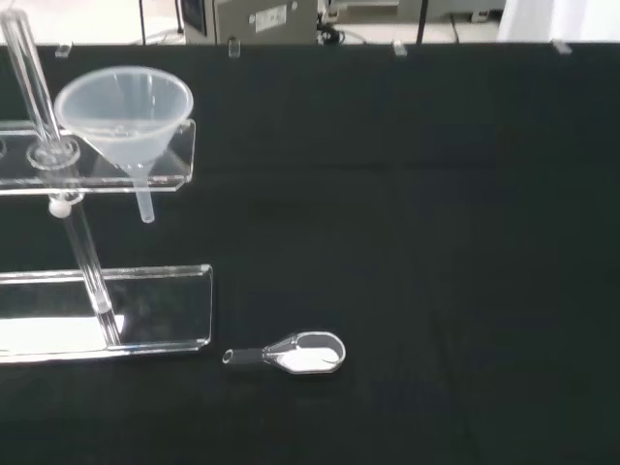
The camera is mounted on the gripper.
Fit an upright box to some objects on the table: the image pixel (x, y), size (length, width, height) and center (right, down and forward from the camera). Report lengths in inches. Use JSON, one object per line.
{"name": "clear glass flask", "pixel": [307, 352], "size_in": [4.2, 1.2, 0.7], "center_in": [-0.9, 4.2, 20.4]}

